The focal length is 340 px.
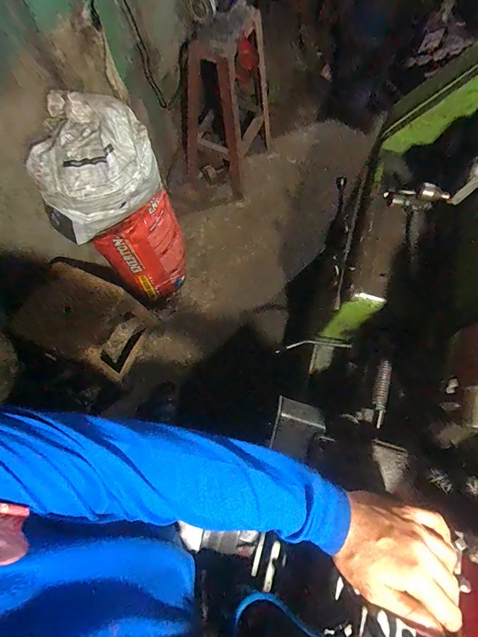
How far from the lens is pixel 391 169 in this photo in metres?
0.957

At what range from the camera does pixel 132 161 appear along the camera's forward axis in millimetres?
1070

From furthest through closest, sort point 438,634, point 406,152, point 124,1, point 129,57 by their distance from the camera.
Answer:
point 129,57 → point 124,1 → point 406,152 → point 438,634

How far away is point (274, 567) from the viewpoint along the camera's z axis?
53.4cm

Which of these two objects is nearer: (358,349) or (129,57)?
(358,349)

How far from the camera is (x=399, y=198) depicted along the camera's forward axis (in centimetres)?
88.1

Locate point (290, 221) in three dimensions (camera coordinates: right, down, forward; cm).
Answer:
(27.0, -51.0, 177.7)

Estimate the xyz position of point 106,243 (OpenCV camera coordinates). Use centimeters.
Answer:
(-48.6, -27.4, 123.2)

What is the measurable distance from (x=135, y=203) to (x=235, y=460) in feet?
3.247

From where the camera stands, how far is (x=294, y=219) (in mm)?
1780

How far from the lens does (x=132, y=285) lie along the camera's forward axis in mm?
1494

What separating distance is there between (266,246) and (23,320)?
1175mm

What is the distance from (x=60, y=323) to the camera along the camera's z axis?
3.695 ft

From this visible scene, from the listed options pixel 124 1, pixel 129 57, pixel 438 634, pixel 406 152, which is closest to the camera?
pixel 438 634

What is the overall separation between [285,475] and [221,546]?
11.48 inches

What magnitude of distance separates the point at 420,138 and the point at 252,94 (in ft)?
3.668

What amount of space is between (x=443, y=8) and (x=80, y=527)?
2619mm

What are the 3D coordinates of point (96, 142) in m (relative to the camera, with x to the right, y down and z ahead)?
(-0.424, -0.521, 1.000)

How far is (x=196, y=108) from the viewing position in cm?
165.6

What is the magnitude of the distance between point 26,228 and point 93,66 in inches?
21.67

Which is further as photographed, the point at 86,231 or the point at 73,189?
the point at 86,231

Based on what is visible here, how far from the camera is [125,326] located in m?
1.575

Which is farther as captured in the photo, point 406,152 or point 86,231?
point 86,231
